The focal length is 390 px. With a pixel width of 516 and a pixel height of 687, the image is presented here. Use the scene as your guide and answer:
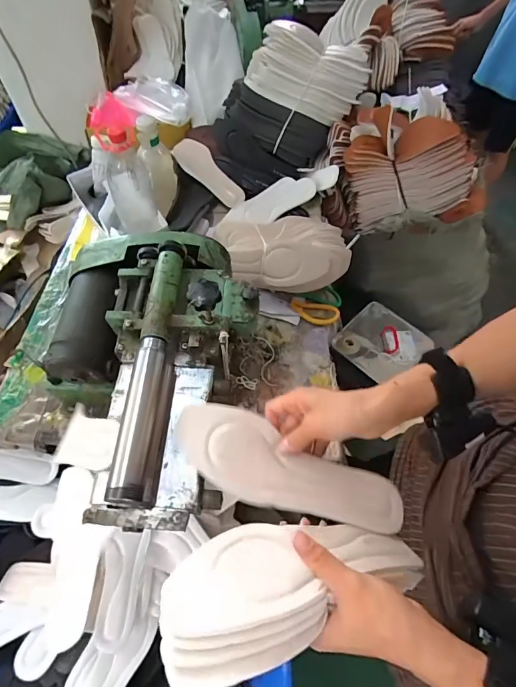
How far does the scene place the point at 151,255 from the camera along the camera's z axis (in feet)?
1.79

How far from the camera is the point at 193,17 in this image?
3.149 ft

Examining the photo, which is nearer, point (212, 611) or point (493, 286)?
point (212, 611)

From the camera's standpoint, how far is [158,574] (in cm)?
67.8

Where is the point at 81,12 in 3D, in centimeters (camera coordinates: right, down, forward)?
(-48.2, -90.5, 99.9)

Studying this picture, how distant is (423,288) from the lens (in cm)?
123.8

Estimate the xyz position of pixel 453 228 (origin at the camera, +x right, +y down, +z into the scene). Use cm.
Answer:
(48.7, -29.1, 97.8)

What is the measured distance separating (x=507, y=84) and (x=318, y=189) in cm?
89.6

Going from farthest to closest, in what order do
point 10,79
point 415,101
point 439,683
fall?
1. point 10,79
2. point 415,101
3. point 439,683

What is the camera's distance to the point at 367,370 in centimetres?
113.2

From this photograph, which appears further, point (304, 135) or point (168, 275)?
point (304, 135)

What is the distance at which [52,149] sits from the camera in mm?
1185

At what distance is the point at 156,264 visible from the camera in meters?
0.53

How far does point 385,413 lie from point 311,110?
0.78m

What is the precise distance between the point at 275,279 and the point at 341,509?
42.3 centimetres

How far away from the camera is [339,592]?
0.31 metres

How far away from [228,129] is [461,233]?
645 mm

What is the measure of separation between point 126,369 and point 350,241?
2.526ft

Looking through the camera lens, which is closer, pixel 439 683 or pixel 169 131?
pixel 439 683

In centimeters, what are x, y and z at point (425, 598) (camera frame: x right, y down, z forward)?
(17.3, 26.4, 43.3)

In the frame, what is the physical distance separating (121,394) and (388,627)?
35.1 cm

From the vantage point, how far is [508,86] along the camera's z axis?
1.26 m

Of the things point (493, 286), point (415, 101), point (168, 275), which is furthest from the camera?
point (493, 286)
